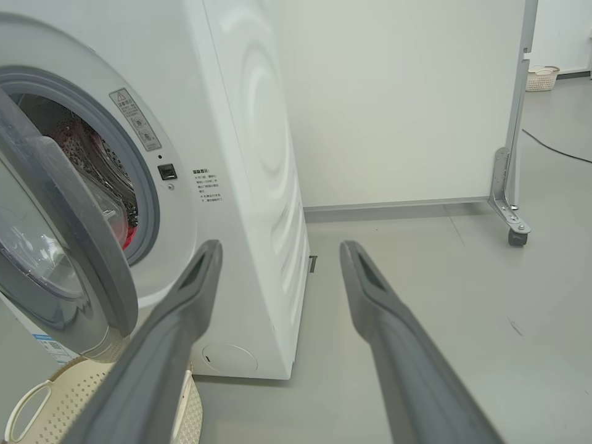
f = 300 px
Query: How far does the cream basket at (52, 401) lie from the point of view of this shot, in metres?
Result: Measured from the camera, the cream basket at (52, 401) is 0.482 m away.
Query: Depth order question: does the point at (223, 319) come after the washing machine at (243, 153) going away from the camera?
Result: Yes
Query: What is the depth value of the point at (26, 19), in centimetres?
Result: The camera sees the point at (26, 19) at a depth of 29.7 cm.
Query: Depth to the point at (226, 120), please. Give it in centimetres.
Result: The estimated depth of the point at (226, 120) from the camera is 36.7 cm.
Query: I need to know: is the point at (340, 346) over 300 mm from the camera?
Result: Yes
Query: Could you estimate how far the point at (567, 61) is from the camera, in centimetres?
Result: Along the camera's viewing axis, the point at (567, 61) is 273.1 cm out.
